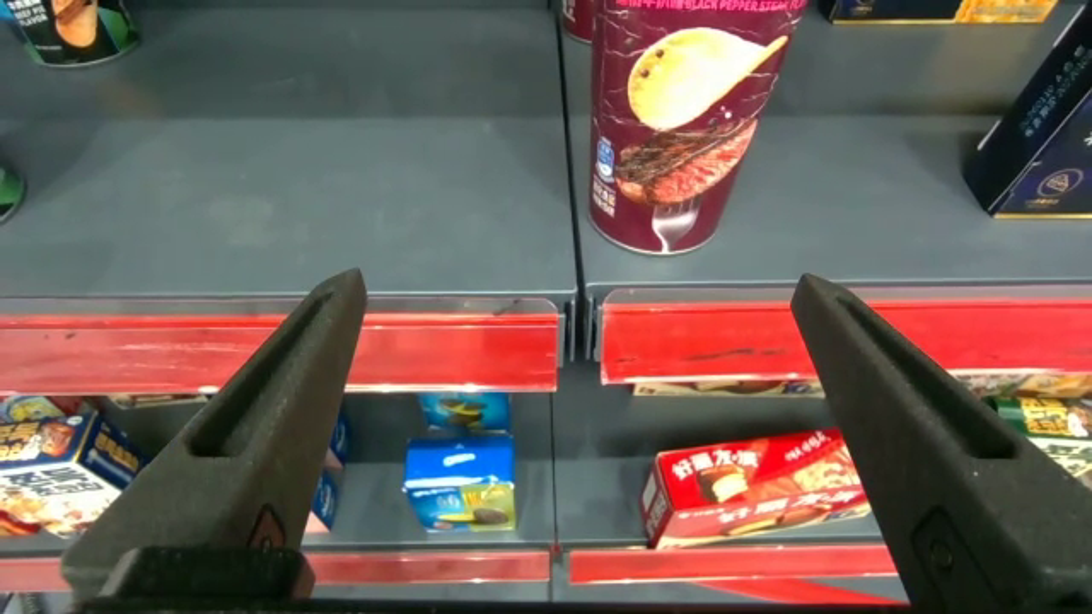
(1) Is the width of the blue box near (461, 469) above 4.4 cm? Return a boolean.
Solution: true
